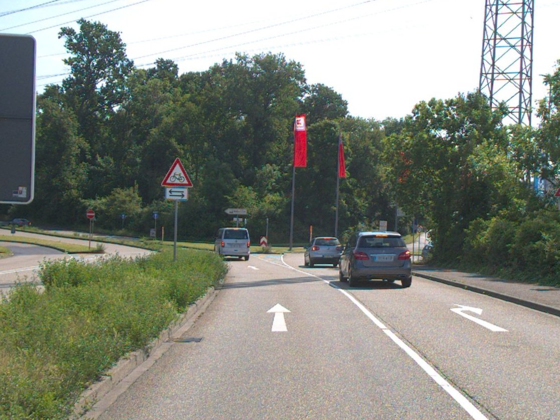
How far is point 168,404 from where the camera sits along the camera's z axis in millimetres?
7607

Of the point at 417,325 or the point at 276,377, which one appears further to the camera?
the point at 417,325

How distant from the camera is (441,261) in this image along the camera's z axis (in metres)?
39.0

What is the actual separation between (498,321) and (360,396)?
7.39 m

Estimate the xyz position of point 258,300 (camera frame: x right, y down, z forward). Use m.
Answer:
(-0.53, 2.16, 20.14)

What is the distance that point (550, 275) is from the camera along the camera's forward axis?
76.1 ft

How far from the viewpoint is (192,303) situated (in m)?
14.5

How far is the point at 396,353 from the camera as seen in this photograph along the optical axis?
10868 mm

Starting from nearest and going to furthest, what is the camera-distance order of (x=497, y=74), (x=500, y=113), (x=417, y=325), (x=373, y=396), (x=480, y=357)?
(x=373, y=396), (x=480, y=357), (x=417, y=325), (x=500, y=113), (x=497, y=74)

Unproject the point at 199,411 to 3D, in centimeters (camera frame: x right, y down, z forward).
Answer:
(-74, 176, 742)

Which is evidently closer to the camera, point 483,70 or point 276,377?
point 276,377

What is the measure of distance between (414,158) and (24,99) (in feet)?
117

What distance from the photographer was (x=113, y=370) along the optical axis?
7.46 metres

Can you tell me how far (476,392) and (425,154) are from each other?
105ft

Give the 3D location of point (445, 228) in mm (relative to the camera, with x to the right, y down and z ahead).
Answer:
(8326, 892, 40408)

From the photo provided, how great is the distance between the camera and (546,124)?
33164 mm

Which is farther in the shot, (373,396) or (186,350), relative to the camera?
(186,350)

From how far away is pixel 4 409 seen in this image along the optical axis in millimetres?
5692

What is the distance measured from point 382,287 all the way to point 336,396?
17.3m

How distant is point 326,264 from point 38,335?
31.3 meters

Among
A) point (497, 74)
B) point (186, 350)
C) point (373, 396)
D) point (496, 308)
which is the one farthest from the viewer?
point (497, 74)

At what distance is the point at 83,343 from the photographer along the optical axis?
9.40m

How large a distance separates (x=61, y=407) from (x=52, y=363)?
4.84 ft
